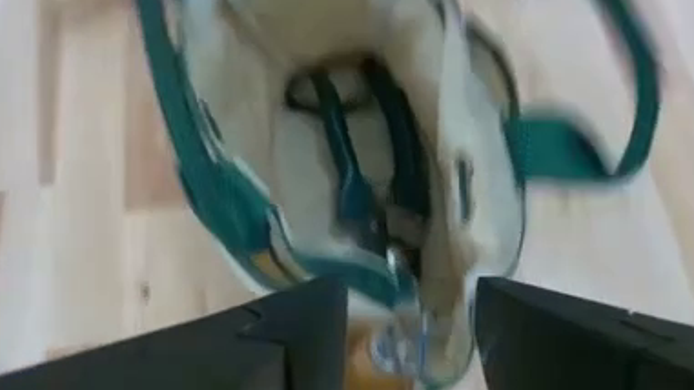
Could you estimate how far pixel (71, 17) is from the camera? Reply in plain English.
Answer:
From the viewpoint of this photo, pixel (71, 17) is 16.1 inches away.
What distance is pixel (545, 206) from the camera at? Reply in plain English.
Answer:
From the viewpoint of this photo, pixel (545, 206) is 13.3 inches away.
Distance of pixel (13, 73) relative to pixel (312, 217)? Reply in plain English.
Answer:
Pixel (312, 217) and pixel (13, 73) sit about 8.9 inches from each other.
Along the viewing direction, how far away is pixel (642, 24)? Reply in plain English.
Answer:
The camera is separated from pixel (642, 24) by 15.0 inches.
